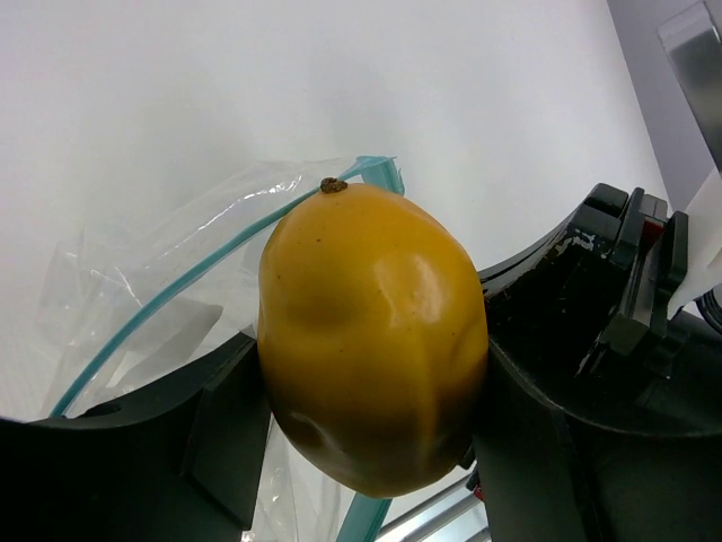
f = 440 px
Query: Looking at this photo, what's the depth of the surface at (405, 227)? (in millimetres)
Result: 100 millimetres from the camera.
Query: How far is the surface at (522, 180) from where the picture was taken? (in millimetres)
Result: I'd say 414 millimetres.
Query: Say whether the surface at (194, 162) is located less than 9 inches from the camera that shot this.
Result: no
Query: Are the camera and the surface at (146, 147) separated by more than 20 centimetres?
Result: yes
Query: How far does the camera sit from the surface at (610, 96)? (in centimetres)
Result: Roughly 49.2 centimetres from the viewpoint.
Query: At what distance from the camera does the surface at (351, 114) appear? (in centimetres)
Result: Roughly 34.4 centimetres from the viewpoint.
